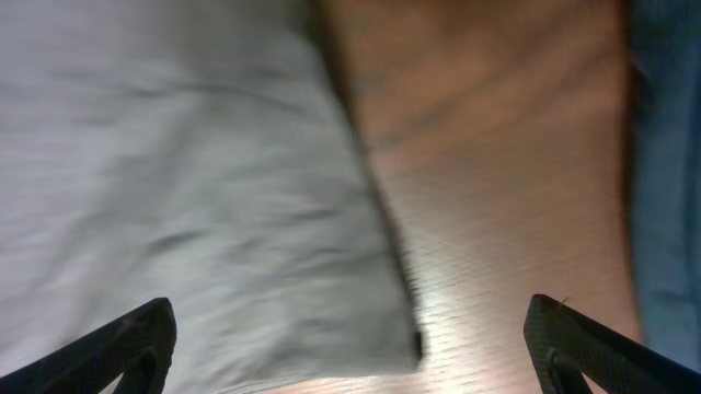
camera-to-point (607, 82) distance - 13.5 cm
farther from viewpoint point (35, 317) vs point (214, 192) - point (35, 317)
more remote of point (403, 266) and point (616, 24) - point (403, 266)
point (380, 139) depth value - 14.8 cm
camera-to-point (291, 27) distance - 13.2 cm
